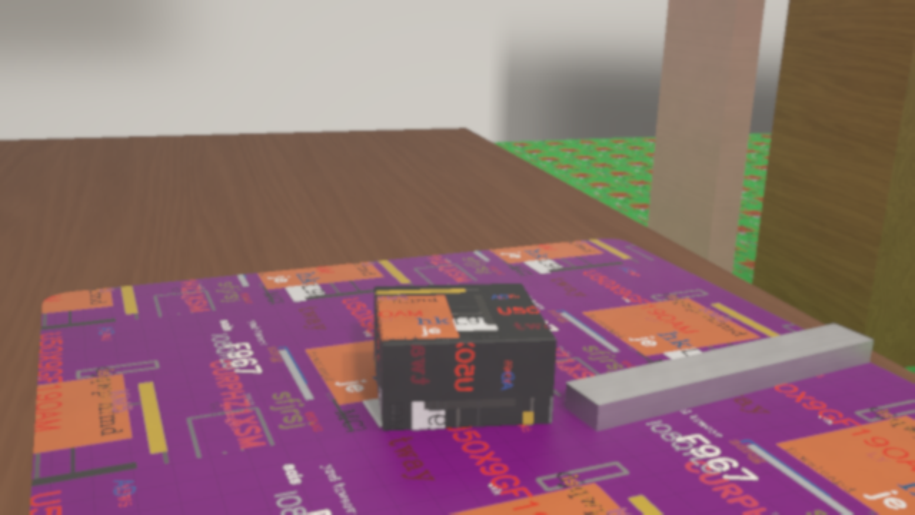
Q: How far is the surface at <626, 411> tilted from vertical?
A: 0°
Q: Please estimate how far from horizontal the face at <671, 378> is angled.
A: 0°
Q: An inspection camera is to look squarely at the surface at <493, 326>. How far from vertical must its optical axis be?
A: 0°
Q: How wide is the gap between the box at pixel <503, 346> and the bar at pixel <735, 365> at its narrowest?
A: 10 millimetres
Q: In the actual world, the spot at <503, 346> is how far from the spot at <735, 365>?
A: 122 millimetres
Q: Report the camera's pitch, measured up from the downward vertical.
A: 72°
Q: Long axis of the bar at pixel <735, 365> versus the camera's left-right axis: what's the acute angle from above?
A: 28°
